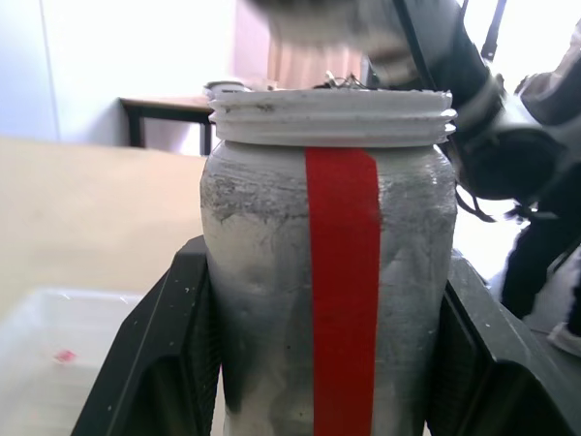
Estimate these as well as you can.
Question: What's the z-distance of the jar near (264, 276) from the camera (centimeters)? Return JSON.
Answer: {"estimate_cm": 6.2}

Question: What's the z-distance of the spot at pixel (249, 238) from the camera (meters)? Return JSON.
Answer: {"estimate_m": 0.061}

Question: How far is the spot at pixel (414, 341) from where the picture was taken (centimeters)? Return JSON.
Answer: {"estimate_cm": 6.5}

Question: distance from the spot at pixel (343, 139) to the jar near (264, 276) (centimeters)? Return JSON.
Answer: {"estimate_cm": 2.5}

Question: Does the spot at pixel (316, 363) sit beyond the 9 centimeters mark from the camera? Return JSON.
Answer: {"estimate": false}

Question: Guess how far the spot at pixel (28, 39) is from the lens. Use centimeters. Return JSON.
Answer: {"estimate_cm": 81.2}

